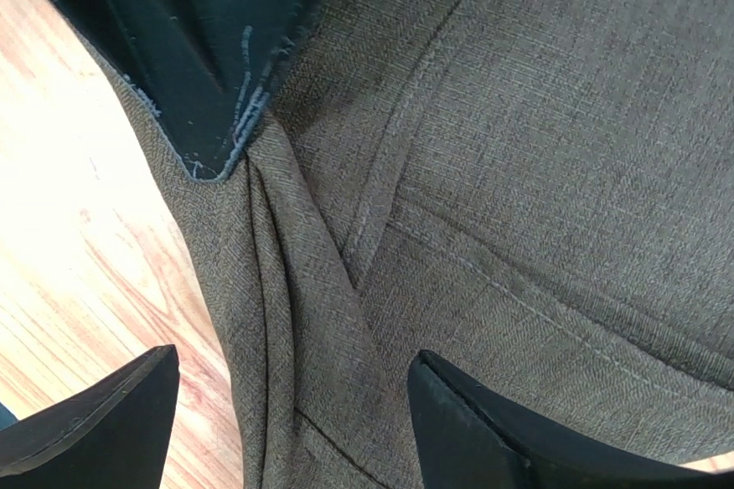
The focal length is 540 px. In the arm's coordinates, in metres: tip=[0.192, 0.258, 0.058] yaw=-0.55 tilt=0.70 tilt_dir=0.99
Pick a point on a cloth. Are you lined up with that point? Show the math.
Cloth: pixel (524, 198)
Where the gripper would land if it went straight down: (289, 332)
Gap right in the image ≈ 0.081 m
Gap up in the image ≈ 0.044 m
Image right, in the arm's axes = (cos(yaw), sin(yaw)) = (cos(-0.55), sin(-0.55)) = (0.853, -0.523)
Image up, in the arm's axes = (-sin(yaw), cos(yaw)) = (0.523, 0.853)
Move = gap right * image right + gap up * image up = 0.081 * (0.853, -0.523) + 0.044 * (0.523, 0.853) = (0.092, -0.005) m
New position = tip + move = (0.192, 0.258) + (0.092, -0.005) = (0.284, 0.253) m
Distance to move = sqrt(0.092^2 + (-0.005)^2) = 0.092 m
Lined up (within 0.02 m)? 0.092 >= 0.02, so no
